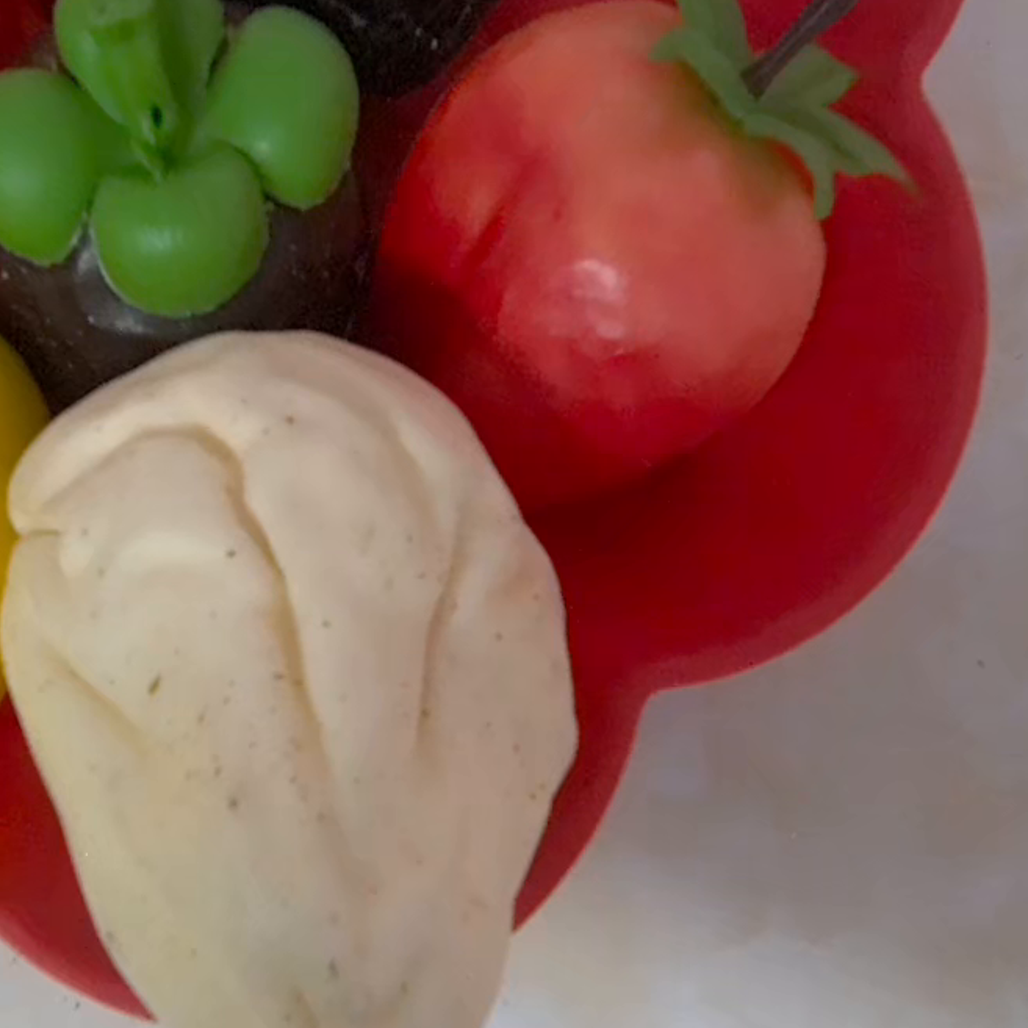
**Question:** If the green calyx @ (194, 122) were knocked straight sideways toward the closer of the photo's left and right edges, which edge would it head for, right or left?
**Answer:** Left

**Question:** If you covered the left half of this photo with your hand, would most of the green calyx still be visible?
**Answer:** No

